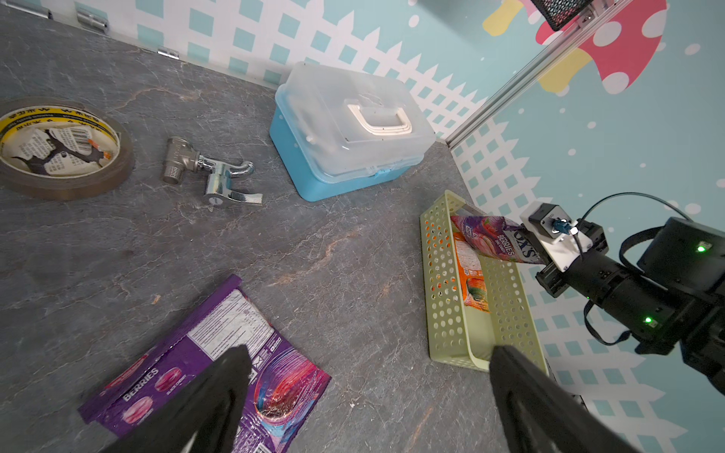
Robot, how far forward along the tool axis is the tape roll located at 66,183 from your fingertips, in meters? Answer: Still 0.161 meters.
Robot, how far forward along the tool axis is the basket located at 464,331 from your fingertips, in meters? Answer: Still 0.194 meters.
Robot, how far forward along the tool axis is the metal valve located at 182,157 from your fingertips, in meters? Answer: Still 0.236 meters.
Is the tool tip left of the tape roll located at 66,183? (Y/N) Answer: N.
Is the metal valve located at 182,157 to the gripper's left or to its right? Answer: Going by the photo, left.
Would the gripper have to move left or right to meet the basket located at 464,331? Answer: I'd say right.
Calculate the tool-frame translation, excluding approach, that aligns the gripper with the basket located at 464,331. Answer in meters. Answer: You'd move 0.142 meters to the right and 0.210 meters down.
